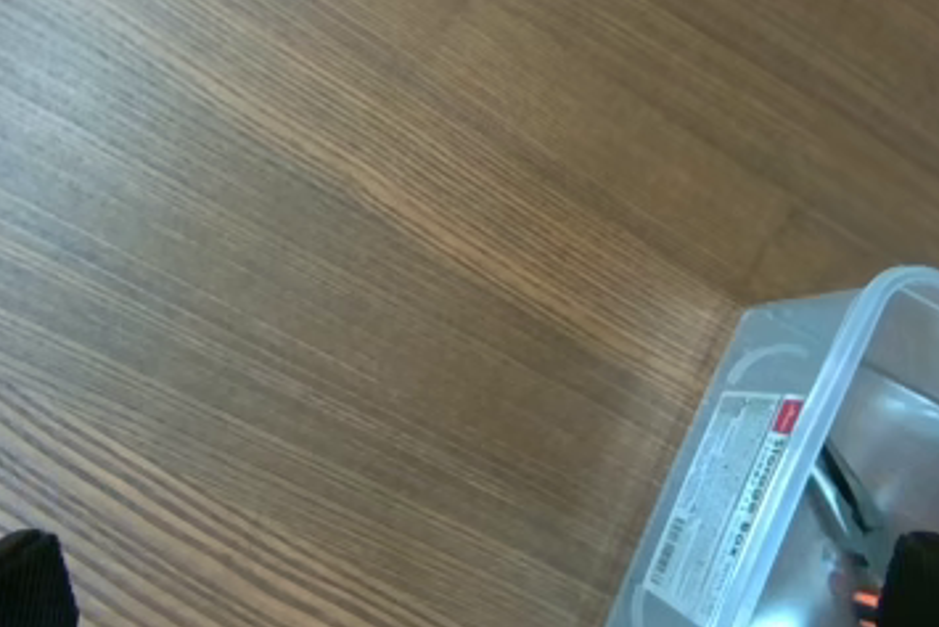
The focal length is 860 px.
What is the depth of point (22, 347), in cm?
30.2
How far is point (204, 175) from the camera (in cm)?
31.9
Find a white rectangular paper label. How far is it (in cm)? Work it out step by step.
Pixel: (755, 416)
Opposite edges: (675, 608), (763, 396)
Apparent size = √((763 - 675)² + (608 - 396)²) = 230 px
Real size ≈ 7.9 cm
Depth = focal length · real size / apparent size = 860 · 7.9 / 230 = 29.5 cm
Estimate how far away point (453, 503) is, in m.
0.332
